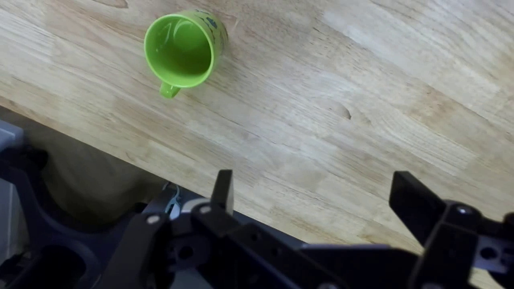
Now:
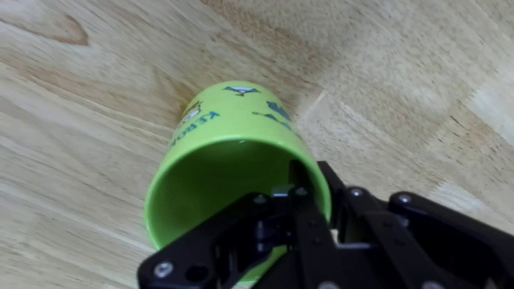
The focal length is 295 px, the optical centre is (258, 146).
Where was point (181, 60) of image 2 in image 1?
[167, 10]
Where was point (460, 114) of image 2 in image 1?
[318, 26]
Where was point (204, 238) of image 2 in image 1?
on the gripper
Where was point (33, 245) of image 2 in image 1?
[114, 114]
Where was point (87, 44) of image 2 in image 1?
[127, 7]
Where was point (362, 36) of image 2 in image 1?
out of view
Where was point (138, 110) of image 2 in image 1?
hidden
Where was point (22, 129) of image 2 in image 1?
[105, 51]
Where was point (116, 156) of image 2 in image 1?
[145, 63]
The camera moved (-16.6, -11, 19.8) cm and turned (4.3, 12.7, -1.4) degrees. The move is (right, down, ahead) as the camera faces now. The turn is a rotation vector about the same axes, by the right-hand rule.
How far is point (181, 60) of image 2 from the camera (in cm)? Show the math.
In image 1: (167, 10)
Lens distortion: small
Corrected for the turn = (167, 10) rotated by (-4.3, -12.7, 1.4) degrees = (97, 21)
Disparity in x = 97 - 181 = -84 px
Pixels from centre = 97 - 258 = -161 px
Depth = (focal length × move right - pixels from centre × move ahead) / disparity = (295 × (-16.6) - (-161) × 19.8) / (-84) = (-4897 - (-3187.8)) / (-84) = -1709.2 / (-84) = 20.3 cm
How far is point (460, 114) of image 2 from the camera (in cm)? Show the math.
In image 1: (318, 26)
Lens distortion: small
Corrected for the turn = (318, 26) rotated by (-4.3, -12.7, 1.4) degrees = (254, 54)
Disparity in x = 254 - 460 = -206 px
Pixels from centre = 254 - 258 = -4 px
Depth = (focal length × move right - pixels from centre × move ahead) / disparity = (295 × (-16.6) - (-4) × 19.8) / (-206) = (-4897 - (-79.2)) / (-206) = -4817.8 / (-206) = 23.4 cm
